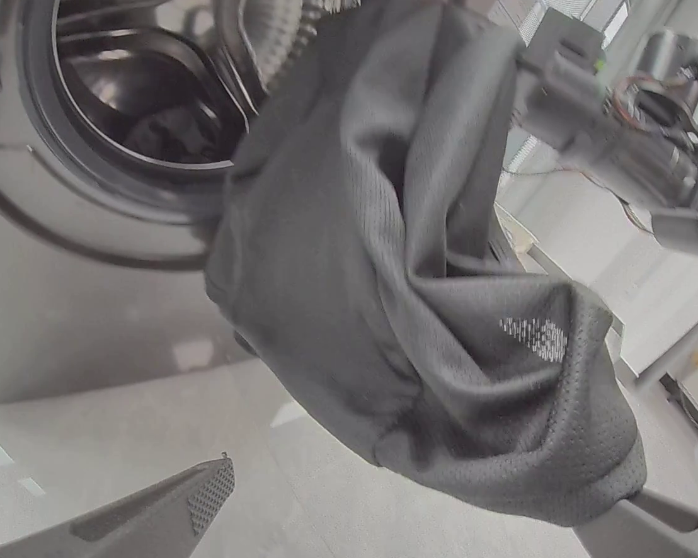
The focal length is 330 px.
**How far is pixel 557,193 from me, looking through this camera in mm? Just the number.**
1902

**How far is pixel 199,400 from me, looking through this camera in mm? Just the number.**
450

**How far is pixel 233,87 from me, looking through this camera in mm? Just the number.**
495

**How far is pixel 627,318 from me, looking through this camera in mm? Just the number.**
1819

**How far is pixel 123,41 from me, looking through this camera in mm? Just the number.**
352

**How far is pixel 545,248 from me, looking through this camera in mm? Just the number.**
2068

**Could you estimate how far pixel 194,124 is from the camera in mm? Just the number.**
384

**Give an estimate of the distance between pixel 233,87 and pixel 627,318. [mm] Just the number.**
2594

